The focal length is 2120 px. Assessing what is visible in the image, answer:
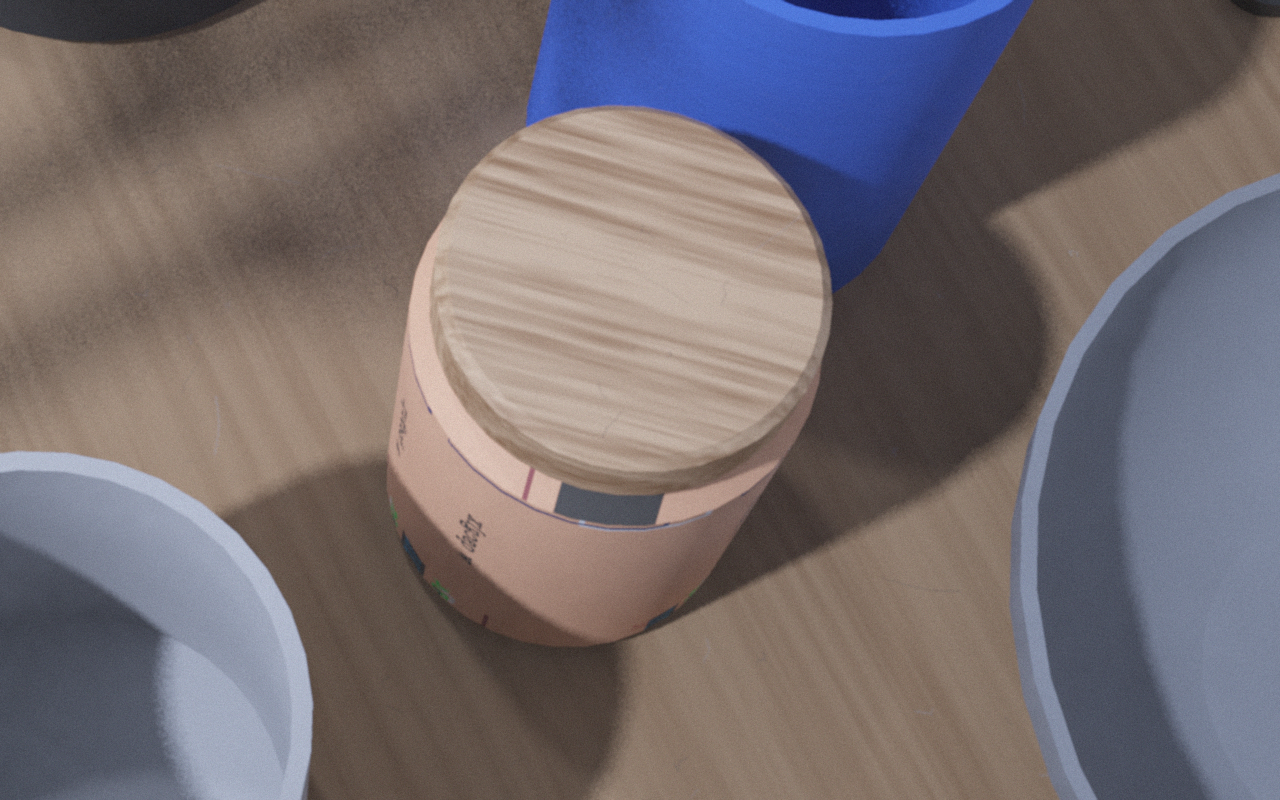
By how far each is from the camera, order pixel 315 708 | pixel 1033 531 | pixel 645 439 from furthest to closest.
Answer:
pixel 315 708 > pixel 1033 531 > pixel 645 439

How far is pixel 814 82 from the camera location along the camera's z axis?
356 mm

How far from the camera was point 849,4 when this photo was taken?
464mm

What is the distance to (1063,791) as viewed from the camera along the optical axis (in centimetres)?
36.5

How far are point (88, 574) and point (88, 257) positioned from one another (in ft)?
0.273

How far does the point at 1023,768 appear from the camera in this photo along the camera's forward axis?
0.418 meters

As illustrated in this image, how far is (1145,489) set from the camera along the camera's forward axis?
432 mm

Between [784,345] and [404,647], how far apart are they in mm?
115

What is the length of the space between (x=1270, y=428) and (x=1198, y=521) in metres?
0.027

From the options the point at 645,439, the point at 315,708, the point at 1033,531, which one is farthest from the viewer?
the point at 315,708

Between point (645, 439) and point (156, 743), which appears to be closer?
point (645, 439)

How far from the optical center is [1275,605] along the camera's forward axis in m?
0.436

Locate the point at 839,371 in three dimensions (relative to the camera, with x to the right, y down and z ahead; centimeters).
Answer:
(4.2, -0.6, 44.5)

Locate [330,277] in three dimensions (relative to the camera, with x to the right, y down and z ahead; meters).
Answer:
(-0.063, -0.025, 0.434)

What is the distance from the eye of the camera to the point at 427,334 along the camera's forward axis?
343 mm

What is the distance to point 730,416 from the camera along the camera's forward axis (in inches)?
12.90

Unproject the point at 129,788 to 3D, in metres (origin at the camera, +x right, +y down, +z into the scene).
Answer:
(-0.093, 0.071, 0.385)

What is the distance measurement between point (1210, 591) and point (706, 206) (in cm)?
15.9

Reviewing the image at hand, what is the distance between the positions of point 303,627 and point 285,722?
59mm

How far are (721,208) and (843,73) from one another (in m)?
0.034

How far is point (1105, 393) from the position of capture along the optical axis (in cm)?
41.8

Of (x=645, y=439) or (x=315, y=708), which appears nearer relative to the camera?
(x=645, y=439)
